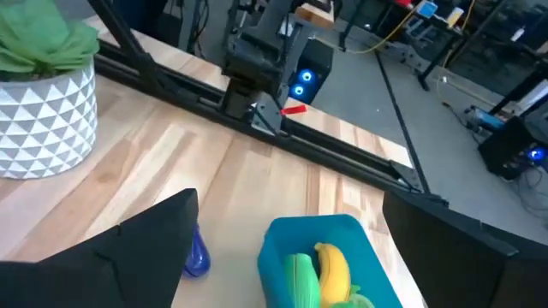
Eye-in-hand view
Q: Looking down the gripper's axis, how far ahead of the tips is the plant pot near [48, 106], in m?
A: 0.160 metres
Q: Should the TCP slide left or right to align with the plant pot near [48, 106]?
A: left
